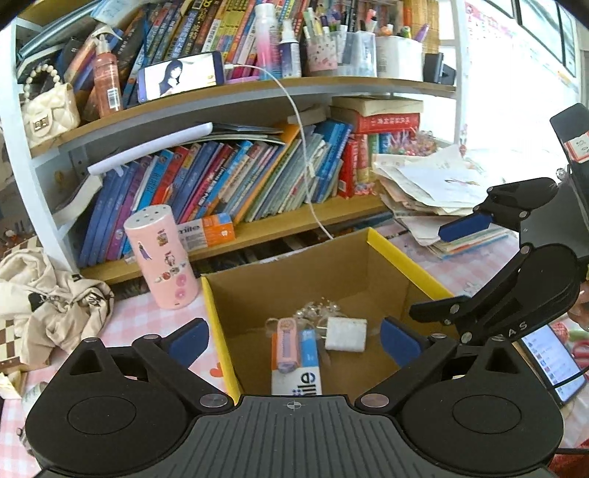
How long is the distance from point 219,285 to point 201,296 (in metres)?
0.155

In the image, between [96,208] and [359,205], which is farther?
[359,205]

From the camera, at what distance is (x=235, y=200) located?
0.559 m

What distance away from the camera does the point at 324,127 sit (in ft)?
1.965

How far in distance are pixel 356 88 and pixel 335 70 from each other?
0.473 ft

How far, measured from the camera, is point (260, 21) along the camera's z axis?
357 mm

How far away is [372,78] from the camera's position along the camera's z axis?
0.437 m

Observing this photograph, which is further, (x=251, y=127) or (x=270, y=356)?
(x=251, y=127)

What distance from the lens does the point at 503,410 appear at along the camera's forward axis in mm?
45

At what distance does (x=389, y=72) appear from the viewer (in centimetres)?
44.2

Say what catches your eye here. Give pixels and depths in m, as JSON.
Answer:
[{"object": "hard white charger", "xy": [346, 334], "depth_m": 0.338}, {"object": "toothpaste carton", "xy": [307, 367], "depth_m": 0.292}, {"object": "cardboard box", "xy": [409, 266], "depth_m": 0.315}, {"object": "smooth pink case", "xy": [286, 346], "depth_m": 0.302}]

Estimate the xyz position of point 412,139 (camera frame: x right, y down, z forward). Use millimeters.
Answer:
(305, -297, 626)

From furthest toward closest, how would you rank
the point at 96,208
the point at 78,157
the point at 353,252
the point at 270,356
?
the point at 78,157, the point at 96,208, the point at 353,252, the point at 270,356

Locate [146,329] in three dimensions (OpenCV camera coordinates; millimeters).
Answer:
(-252, 127, 404)

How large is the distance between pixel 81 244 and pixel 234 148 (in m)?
0.393

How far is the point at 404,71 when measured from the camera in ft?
1.442

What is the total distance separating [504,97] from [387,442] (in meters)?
1.670

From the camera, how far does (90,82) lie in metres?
0.312
